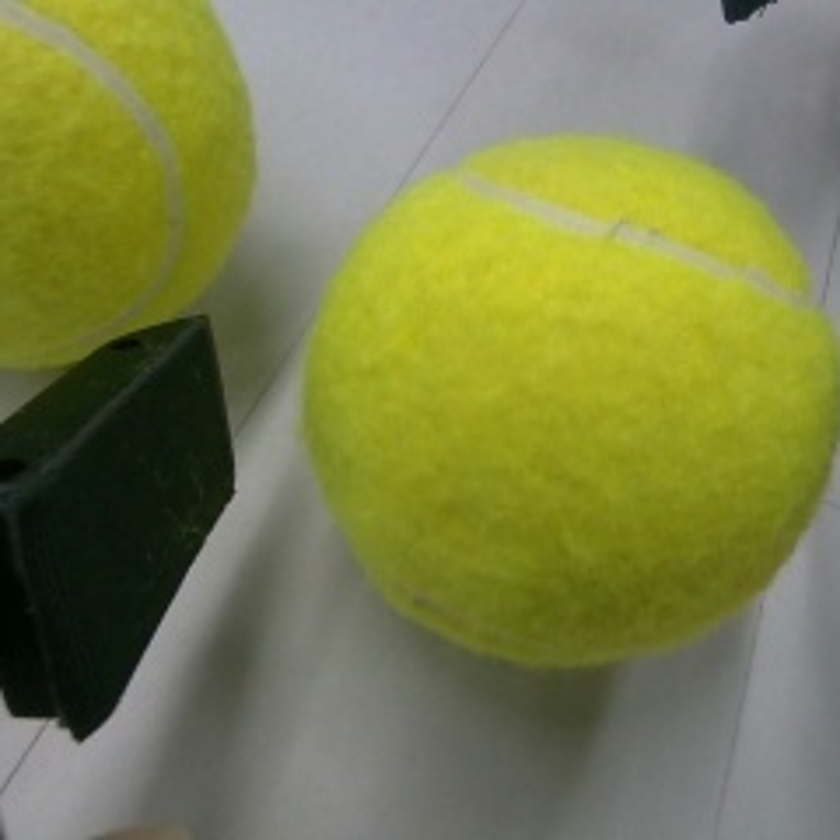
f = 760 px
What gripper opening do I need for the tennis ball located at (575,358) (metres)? approx. 0.057 metres
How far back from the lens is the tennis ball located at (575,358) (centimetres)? approx. 7.0 centimetres
